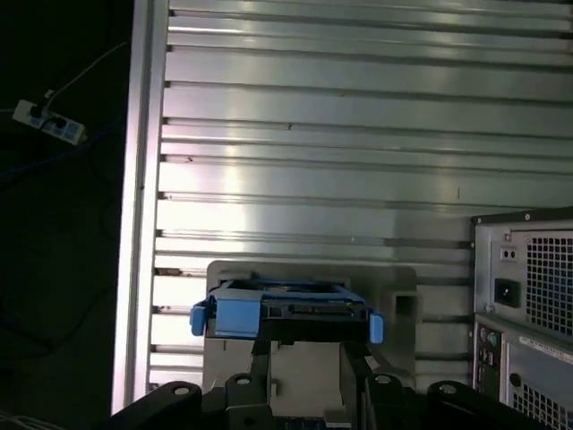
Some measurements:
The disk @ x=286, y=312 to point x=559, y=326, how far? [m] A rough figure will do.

0.23 metres

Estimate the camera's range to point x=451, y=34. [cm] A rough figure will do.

39 centimetres

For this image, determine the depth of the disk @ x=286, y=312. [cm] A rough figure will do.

22 centimetres

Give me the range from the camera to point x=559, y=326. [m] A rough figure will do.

0.28 metres

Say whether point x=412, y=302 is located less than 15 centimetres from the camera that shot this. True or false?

false

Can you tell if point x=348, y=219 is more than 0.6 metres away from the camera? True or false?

false

